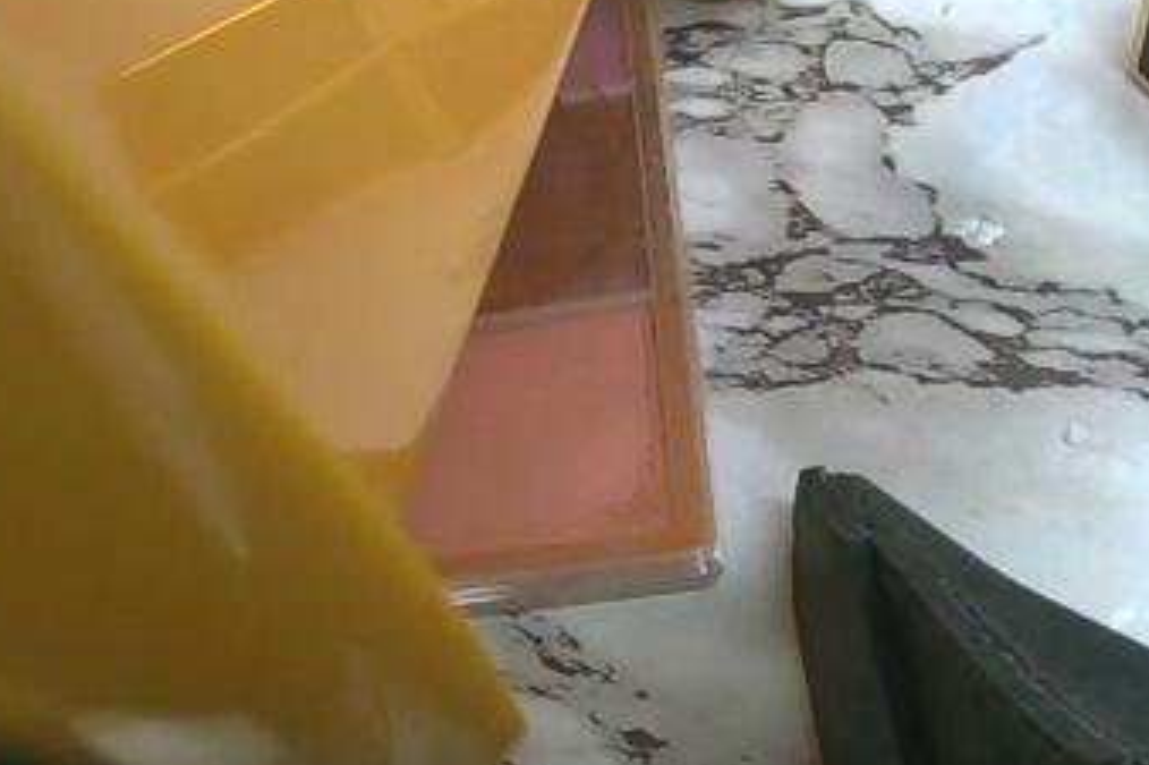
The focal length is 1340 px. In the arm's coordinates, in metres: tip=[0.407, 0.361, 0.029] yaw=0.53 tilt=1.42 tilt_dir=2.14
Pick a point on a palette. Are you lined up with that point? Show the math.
Palette: at (562, 484)
Where the gripper would land if lowered vertically: (525, 538)
Gap right in the image ≈ 0.004 m
Gap up in the image ≈ 0.007 m
Image right, in the arm's axes = (cos(yaw), sin(yaw)) = (cos(0.53), sin(0.53)) = (0.863, 0.506)
Image up, in the arm's axes = (-sin(yaw), cos(yaw)) = (-0.506, 0.863)
Move = gap right × image right + gap up × image up = 0.004 × (0.863, 0.506) + 0.007 × (-0.506, 0.863) = (0.000, 0.008) m
New position = tip + move = (0.407, 0.361) + (0.000, 0.008) = (0.407, 0.369) m
Length of the move = √(0.000² + 0.008²) = 0.008 m
Lined up (within 0.02 m)? 0.008 < 0.02, so yes
